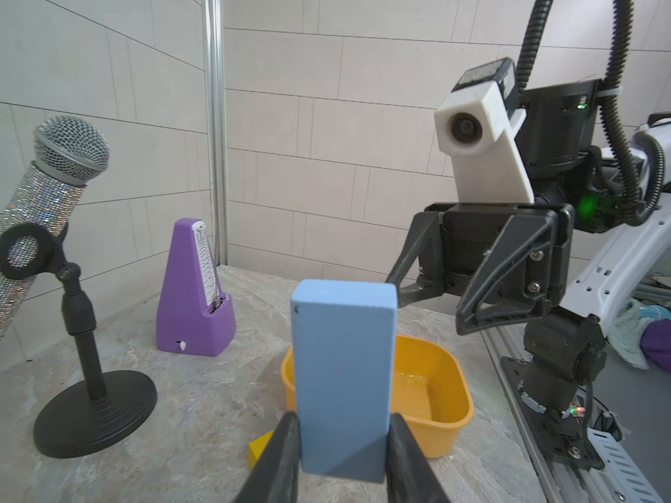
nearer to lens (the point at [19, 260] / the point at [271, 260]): The point at [19, 260].
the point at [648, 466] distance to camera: 0.327 m.
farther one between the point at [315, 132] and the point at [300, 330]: The point at [315, 132].
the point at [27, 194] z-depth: 0.255 m.
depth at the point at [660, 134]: 0.288 m.
